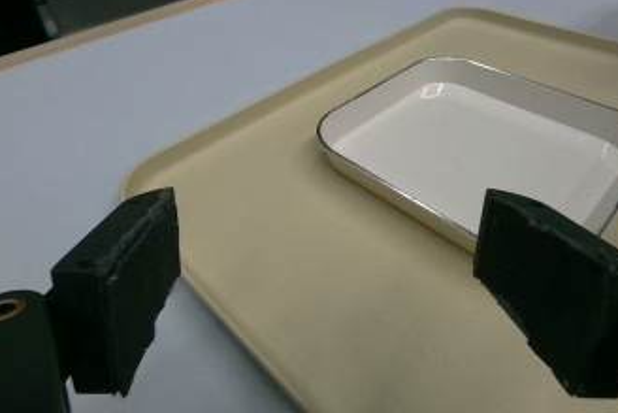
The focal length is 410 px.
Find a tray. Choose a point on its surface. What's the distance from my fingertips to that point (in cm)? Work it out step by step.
Where the fingertips would meet: at (327, 214), depth: about 11.4 cm
Tray: at (456, 131), depth: about 27.4 cm
Forward = object depth - fingertip depth = 27.4 - 11.4 = 16.0 cm
Right of the fingertips: about 10.1 cm
Down from the fingertips: about -4.5 cm
Distance = sqrt(forward^2 + right^2 + down^2) = sqrt(16.0^2 + 10.1^2 + (-4.5)^2) = 19.4 cm
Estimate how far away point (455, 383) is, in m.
0.16
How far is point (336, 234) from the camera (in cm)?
21.2
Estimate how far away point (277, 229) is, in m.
0.22
